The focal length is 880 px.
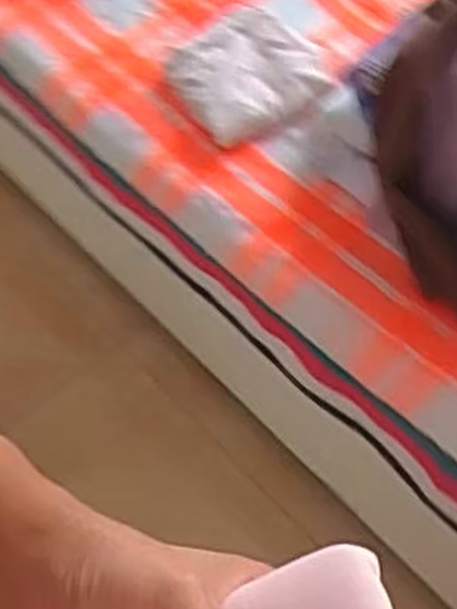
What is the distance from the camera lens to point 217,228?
111.1 centimetres

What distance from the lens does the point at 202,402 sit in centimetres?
150.4

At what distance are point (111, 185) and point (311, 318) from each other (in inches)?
14.42

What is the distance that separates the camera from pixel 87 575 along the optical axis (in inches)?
13.75

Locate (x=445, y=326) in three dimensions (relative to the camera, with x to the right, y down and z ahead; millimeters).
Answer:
(250, 26, 1006)

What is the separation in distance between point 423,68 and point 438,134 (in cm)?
7.5

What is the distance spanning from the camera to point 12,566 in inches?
14.36

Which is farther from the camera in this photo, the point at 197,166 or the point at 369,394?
the point at 197,166

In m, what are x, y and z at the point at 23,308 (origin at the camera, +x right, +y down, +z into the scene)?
(-0.365, 0.002, 1.644)

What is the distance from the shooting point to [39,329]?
1.631m

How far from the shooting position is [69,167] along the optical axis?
4.379 feet

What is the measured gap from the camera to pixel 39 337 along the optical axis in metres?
1.629

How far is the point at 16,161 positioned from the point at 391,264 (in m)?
0.898

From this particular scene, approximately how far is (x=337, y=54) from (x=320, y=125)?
18.0cm

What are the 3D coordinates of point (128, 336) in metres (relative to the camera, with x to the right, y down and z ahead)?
(-0.169, 0.051, 1.563)

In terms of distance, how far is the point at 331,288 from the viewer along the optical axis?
41.64 inches

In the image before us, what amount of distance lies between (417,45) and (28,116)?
0.672 meters

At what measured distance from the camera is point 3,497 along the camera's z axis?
1.207 feet

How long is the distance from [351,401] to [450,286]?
18.5 centimetres
